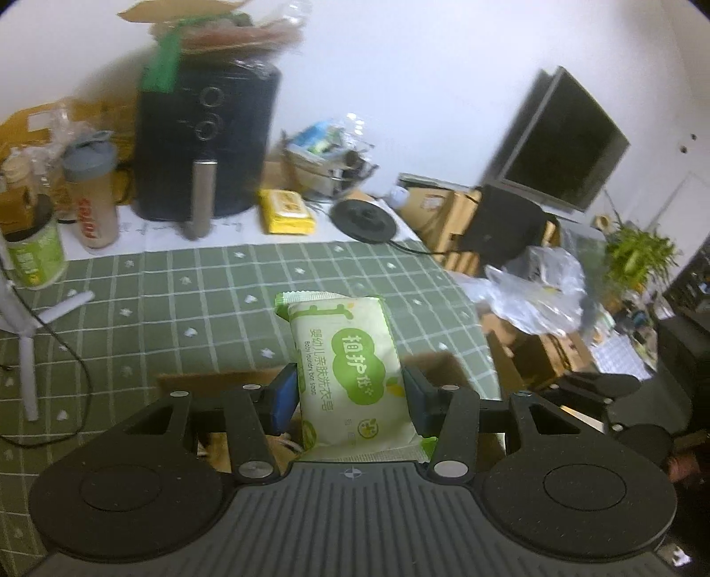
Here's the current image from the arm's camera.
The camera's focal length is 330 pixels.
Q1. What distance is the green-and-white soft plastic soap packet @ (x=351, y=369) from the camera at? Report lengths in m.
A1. Maybe 0.140 m.

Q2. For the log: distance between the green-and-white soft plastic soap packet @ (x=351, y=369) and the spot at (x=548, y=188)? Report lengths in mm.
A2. Roughly 1562 mm.

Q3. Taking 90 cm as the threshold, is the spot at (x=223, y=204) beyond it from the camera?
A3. no

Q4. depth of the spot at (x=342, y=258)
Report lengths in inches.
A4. Looks like 24.1 in.

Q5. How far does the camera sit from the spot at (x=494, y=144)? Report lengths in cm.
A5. Looks like 111.5 cm.

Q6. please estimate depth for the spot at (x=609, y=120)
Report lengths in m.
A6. Roughly 1.022 m.

